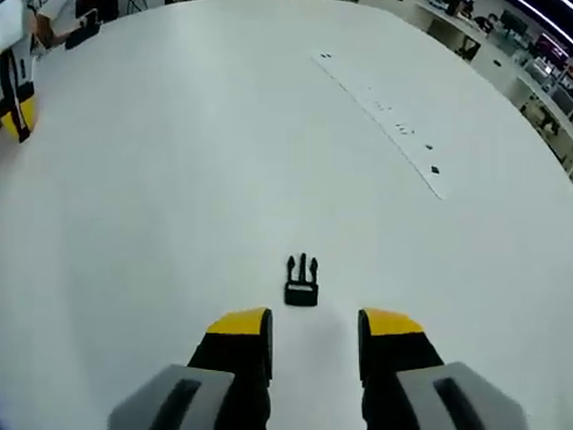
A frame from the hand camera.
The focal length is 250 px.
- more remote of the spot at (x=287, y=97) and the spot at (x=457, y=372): the spot at (x=287, y=97)
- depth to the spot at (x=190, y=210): 0.162m
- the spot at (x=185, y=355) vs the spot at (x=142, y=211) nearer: the spot at (x=185, y=355)
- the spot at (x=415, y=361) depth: 0.065m
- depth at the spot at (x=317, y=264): 0.150m
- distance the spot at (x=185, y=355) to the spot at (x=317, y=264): 0.098m
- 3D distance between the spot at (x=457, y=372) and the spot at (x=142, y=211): 0.192m
